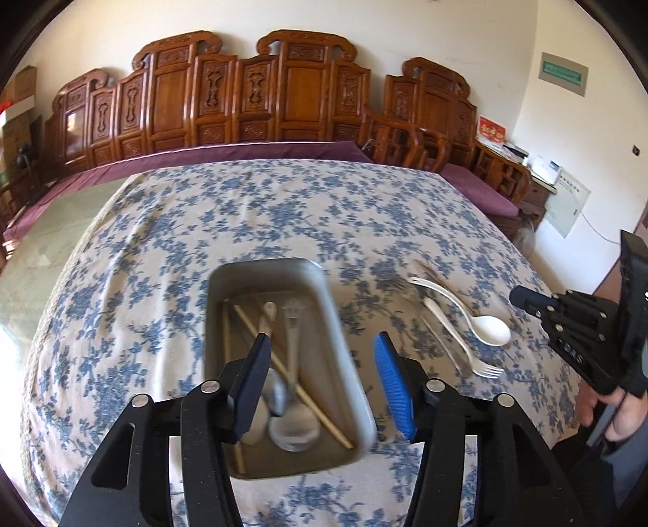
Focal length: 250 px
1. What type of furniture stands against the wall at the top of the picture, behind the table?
A carved wooden bench
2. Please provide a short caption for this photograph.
Robotic gripper above a table with utensils
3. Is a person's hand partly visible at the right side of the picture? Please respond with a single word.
Yes
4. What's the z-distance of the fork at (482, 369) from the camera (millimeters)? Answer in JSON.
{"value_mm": 252}
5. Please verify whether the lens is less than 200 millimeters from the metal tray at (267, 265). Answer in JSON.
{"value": false}
